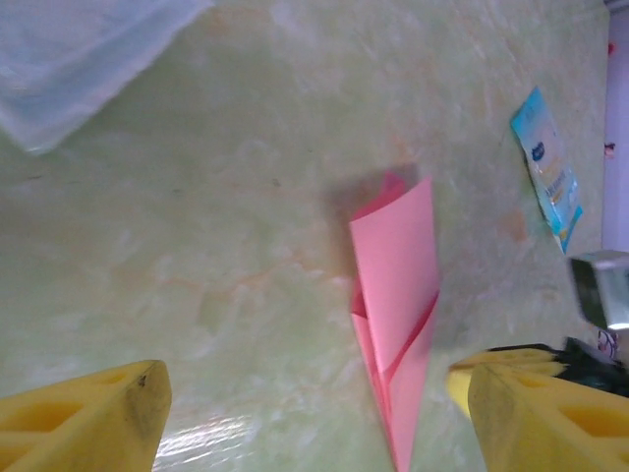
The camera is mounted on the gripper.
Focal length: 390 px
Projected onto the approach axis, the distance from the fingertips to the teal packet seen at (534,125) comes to thirty-five centimetres.
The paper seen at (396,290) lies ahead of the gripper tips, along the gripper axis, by thirteen centimetres.
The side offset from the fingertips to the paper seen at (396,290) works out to five centimetres to the right.
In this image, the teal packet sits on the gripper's right.
